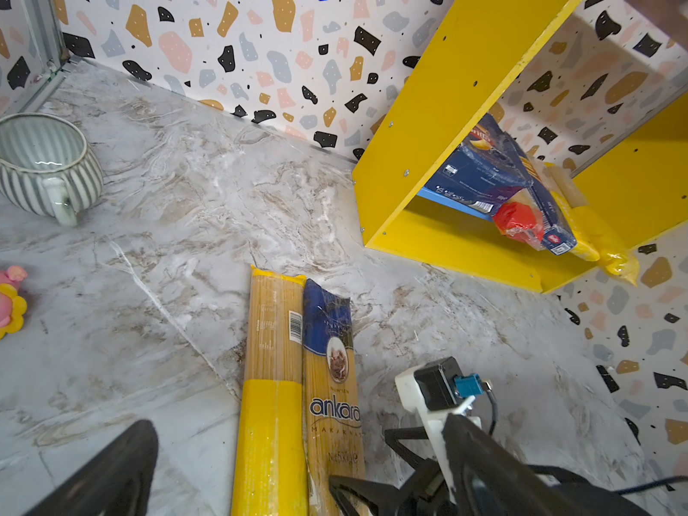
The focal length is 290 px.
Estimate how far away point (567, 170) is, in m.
0.767
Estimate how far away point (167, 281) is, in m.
0.369
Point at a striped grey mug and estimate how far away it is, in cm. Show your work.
Location: (42, 178)
Opposite edges: (24, 209), (61, 119)
Span in pixels = sqrt((61 - 24)^2 + (209 - 119)^2) = 97 px
Real span: about 10.7 cm
Distance = focal length * real span / span in pixels = 290 * 10.7 / 97 = 32.0 cm
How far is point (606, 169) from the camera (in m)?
0.623
